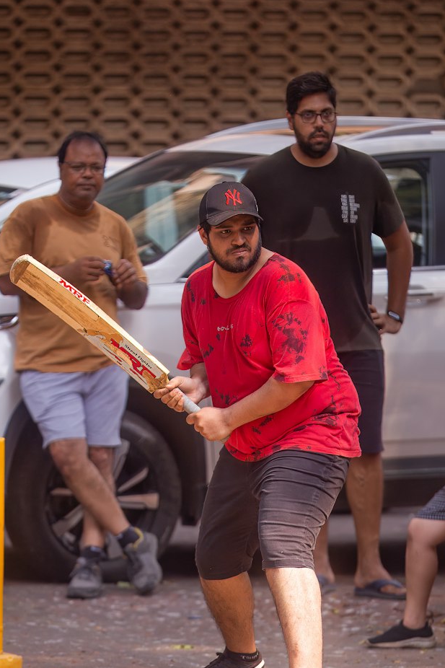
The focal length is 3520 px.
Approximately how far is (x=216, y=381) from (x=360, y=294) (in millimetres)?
3575

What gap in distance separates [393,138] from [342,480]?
5.48 meters

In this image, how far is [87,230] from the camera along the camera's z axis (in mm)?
16035

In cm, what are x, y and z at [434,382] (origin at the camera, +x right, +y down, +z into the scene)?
(101, 23, 1679)

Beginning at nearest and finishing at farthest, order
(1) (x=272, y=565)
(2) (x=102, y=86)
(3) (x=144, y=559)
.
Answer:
(1) (x=272, y=565) < (3) (x=144, y=559) < (2) (x=102, y=86)

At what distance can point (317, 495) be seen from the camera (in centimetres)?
1148

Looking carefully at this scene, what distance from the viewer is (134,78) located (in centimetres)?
3093

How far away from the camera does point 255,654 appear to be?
40.6 ft

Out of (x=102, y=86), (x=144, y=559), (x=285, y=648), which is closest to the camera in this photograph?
(x=285, y=648)

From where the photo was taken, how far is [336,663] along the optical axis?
44.2 ft

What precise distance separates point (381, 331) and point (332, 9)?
16251 mm

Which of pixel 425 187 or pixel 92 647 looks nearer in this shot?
pixel 92 647

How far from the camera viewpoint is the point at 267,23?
31.5 metres

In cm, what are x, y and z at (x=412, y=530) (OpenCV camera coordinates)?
(75, 77, 1387)

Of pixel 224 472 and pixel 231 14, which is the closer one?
pixel 224 472

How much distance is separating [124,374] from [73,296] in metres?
4.91

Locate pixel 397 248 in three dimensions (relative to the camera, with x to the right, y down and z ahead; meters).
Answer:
(0.77, -0.38, 15.56)

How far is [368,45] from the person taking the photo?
104 ft

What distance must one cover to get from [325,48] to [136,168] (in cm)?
1386

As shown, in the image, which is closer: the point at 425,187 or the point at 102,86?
the point at 425,187

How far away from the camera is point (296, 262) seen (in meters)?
15.1

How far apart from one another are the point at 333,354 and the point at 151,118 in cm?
1932

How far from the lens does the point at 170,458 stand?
16515 mm
